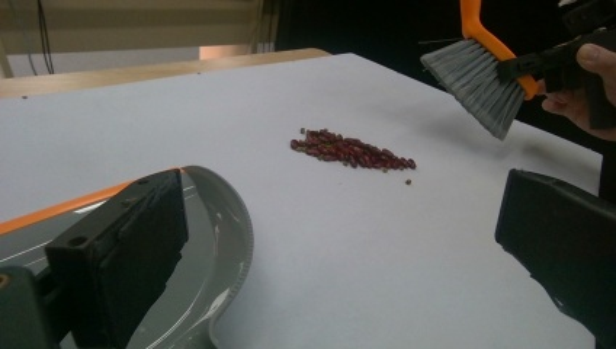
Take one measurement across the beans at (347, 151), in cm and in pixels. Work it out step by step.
Actual size ~ 11.3 cm
Edge pixels: (305, 139), (404, 169)
Apparent size = sqrt((404 - 305)**2 + (169 - 139)**2) = 103 px
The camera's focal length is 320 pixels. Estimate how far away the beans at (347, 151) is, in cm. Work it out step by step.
Depth = focal length * actual size / apparent size = 320 * 11.3 / 103 = 35.1 cm
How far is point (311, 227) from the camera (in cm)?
24.5
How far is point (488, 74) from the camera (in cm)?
38.0
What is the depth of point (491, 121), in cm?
37.9
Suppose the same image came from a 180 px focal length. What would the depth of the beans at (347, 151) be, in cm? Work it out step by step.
Depth = focal length * actual size / apparent size = 180 * 11.3 / 103 = 19.7 cm
